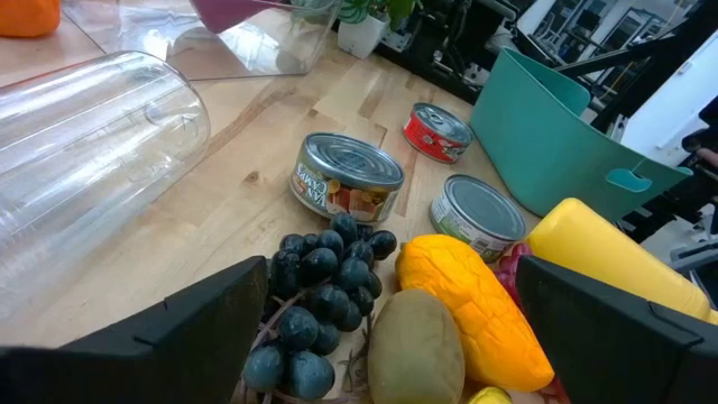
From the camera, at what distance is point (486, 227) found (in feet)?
0.997

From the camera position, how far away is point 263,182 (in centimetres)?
27.9

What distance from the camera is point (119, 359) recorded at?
5.0 cm

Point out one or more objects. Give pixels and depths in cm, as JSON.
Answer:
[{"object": "brown kiwi", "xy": [415, 347], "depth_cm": 17.4}, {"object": "orange fruit", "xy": [477, 309], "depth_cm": 21.0}, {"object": "dark grapes", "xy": [320, 297], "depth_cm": 17.9}]

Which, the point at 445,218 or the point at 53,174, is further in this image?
the point at 445,218

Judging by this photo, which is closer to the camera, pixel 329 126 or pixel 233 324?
pixel 233 324

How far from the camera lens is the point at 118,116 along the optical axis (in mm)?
186

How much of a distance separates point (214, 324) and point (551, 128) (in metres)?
0.427

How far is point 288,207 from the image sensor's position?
10.64 inches

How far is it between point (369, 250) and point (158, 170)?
0.470ft

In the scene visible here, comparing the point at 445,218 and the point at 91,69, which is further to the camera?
the point at 445,218

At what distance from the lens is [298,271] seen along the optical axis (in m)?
0.190

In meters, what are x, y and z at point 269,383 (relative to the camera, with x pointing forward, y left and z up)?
(0.146, 0.037, -0.072)

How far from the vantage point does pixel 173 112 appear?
0.213m

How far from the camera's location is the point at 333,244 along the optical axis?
8.20 inches

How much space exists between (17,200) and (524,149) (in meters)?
0.461

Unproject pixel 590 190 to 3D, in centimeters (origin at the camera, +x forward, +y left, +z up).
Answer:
(41.3, -26.1, 1.8)

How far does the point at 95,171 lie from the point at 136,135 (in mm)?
29
